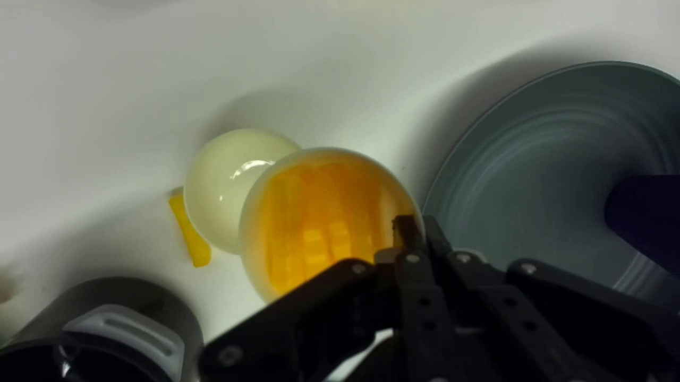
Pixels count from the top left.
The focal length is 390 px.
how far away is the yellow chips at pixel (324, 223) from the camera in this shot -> 6.7 inches
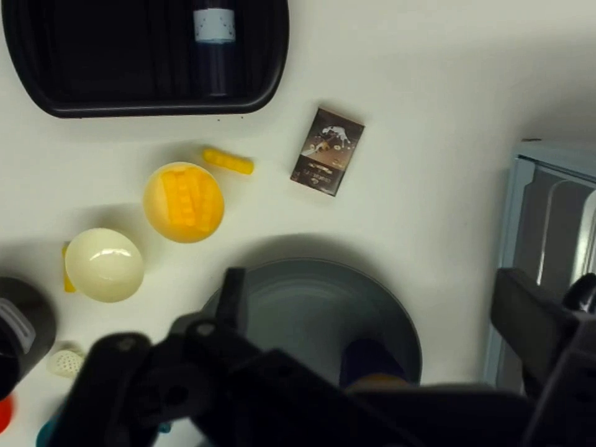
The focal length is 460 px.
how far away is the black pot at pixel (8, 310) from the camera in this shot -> 16.7 inches
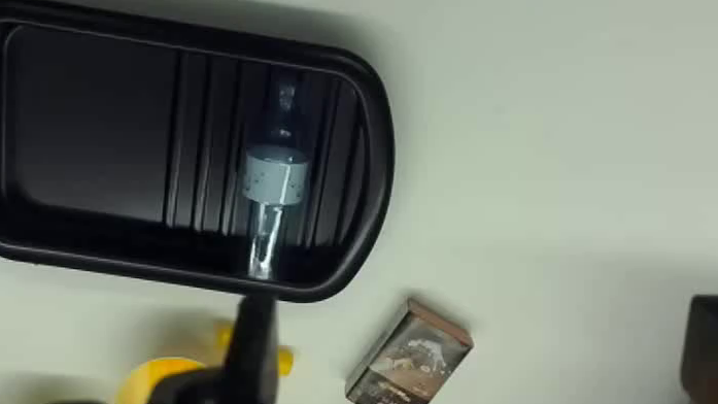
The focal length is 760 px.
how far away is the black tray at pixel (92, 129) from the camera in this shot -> 17.5 inches
